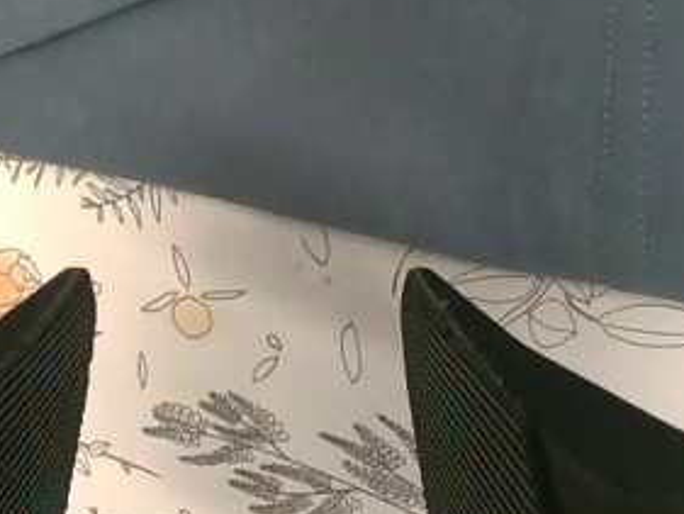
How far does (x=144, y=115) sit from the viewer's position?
0.620ft

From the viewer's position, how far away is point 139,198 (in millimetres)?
199

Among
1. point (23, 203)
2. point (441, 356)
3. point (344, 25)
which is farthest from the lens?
point (23, 203)

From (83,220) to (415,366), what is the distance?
9.5 centimetres

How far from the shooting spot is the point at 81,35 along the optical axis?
0.189 metres

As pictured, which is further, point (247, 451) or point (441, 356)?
point (247, 451)

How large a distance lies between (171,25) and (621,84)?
0.276 ft

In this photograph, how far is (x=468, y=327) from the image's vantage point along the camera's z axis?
0.390 ft

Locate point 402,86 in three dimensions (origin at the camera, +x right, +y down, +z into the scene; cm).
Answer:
(1.1, -3.1, 17.6)

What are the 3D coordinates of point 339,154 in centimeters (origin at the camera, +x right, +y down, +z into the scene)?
(-0.1, -2.0, 18.3)

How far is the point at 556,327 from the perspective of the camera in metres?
0.185

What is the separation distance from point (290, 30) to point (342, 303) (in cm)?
5.5

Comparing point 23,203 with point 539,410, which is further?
point 23,203

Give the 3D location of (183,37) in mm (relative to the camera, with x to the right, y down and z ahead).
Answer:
(-31, -43, 182)

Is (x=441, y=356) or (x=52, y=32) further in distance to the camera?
(x=52, y=32)

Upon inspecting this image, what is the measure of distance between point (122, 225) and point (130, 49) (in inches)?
1.50

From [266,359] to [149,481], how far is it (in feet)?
0.145

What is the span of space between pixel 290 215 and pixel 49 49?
61 millimetres

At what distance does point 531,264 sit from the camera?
18.1cm

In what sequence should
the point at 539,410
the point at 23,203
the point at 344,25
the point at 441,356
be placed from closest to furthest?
the point at 539,410 < the point at 441,356 < the point at 344,25 < the point at 23,203

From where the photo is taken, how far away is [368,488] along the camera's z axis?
20.6cm

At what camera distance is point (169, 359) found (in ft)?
0.684

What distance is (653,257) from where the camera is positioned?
174 millimetres
